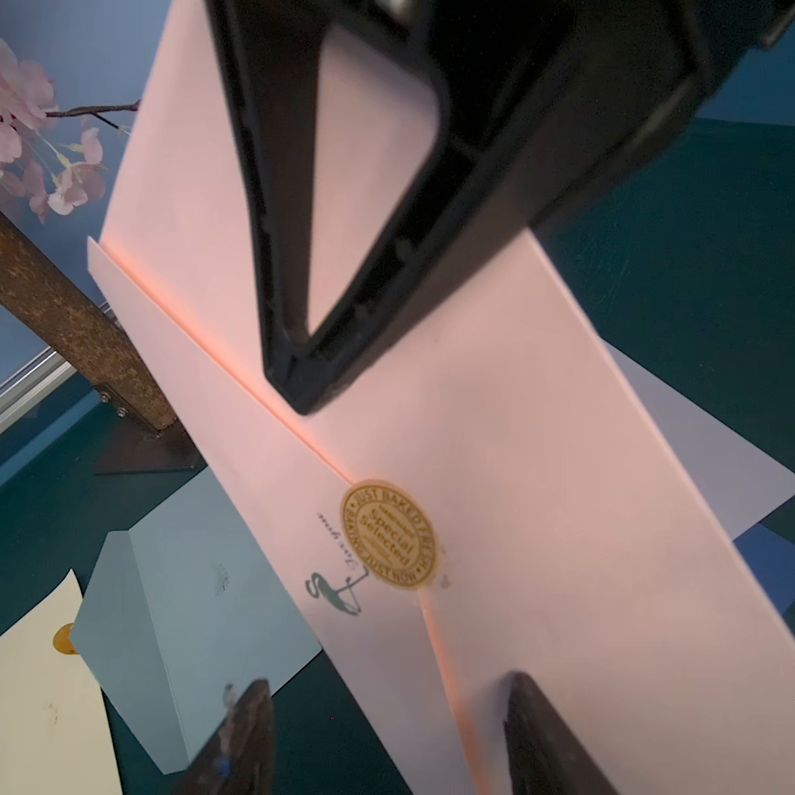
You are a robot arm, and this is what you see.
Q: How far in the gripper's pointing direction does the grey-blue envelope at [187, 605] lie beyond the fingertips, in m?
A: It's 0.197 m.
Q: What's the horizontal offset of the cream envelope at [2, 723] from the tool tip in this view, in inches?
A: Best guess: 12.2 in to the left.
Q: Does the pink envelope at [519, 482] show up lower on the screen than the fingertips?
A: No.
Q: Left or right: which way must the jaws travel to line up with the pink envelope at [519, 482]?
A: Confirmed: right.
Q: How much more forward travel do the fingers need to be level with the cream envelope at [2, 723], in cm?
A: 15.6 cm from the fingertips.
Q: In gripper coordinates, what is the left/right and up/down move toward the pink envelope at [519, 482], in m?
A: The in-plane displacement from the gripper axis to the pink envelope at [519, 482] amounts to 0.024 m to the right and 0.043 m up.
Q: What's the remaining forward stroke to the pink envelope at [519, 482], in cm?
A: Estimated 0.8 cm.
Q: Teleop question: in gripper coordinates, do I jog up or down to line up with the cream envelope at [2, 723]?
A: In the gripper's frame, the vertical direction toward the cream envelope at [2, 723] is down.
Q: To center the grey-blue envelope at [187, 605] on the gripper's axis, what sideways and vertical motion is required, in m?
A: The gripper should go 0.160 m to the left and 0.186 m down.
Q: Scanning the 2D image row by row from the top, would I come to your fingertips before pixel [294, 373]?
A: No.
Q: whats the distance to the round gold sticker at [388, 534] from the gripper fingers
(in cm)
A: approx 3.0 cm
